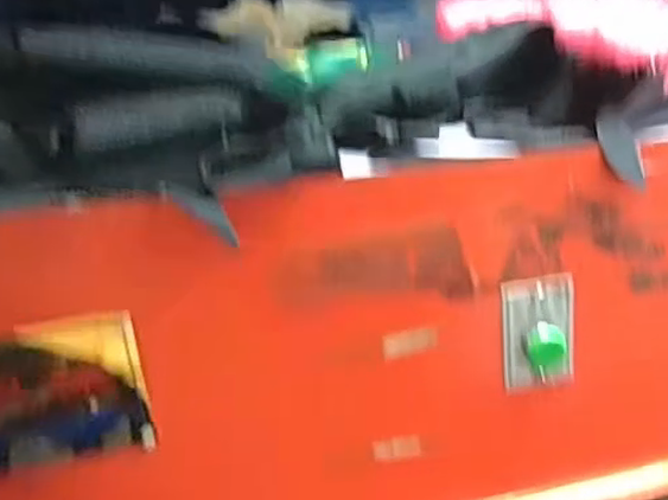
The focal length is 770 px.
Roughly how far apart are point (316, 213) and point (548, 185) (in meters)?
0.175

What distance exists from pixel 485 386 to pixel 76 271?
0.318 metres

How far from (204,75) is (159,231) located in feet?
0.515

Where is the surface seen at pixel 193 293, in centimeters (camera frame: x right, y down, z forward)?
(-9.2, 2.9, 56.4)

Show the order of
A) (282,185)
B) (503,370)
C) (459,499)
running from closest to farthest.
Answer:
(282,185) → (503,370) → (459,499)

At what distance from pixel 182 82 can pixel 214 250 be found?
6.00 inches

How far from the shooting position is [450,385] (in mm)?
632

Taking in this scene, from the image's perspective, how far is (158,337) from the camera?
0.584 m

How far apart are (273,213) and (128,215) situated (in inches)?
3.52

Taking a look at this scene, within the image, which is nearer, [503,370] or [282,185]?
[282,185]

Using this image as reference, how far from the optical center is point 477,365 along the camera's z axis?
0.621 metres

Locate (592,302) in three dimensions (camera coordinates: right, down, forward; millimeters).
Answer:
(212, 44, 603)

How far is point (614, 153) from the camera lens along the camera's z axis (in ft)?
1.822

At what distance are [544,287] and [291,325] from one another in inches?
7.77

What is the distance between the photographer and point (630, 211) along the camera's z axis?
0.576 m

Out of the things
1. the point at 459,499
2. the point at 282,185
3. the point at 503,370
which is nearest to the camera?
the point at 282,185

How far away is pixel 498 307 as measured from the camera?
598mm

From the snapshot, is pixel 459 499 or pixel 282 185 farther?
pixel 459 499

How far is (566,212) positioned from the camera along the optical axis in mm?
573

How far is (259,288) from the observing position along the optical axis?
563 millimetres

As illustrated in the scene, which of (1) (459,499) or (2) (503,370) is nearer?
(2) (503,370)

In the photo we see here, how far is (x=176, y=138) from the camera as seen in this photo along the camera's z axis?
0.590 metres

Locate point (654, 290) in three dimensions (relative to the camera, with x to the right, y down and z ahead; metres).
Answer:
(0.270, 0.036, 0.610)
